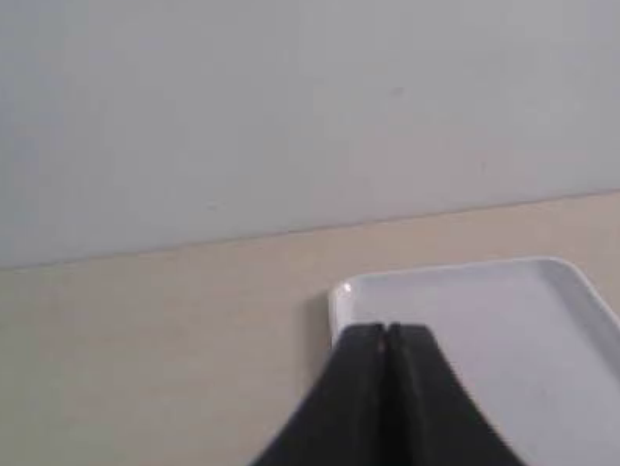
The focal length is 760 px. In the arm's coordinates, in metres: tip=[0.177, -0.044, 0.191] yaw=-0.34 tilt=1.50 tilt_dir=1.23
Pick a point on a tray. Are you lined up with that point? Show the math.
Tray: at (560, 376)
Spot straight below the gripper: below the picture
Offset right in the picture ~ 0.094 m
Offset up in the picture ~ 0.300 m
Picture right, in the arm's axes = (cos(yaw), sin(yaw)) = (cos(-0.34), sin(-0.34)) = (0.943, -0.333)
Picture up, in the arm's axes = (-sin(yaw), cos(yaw)) = (0.333, 0.943)
Move = offset right * picture right + offset up * picture up = 0.094 * (0.943, -0.333) + 0.300 * (0.333, 0.943) = (0.189, 0.252) m
Goal = tip + move = (0.177, -0.044) + (0.189, 0.252) = (0.366, 0.208) m
Length of the move = sqrt(0.189**2 + 0.252**2) = 0.315 m
Lined up (within 0.02 m)? 0.315 >= 0.02, so no
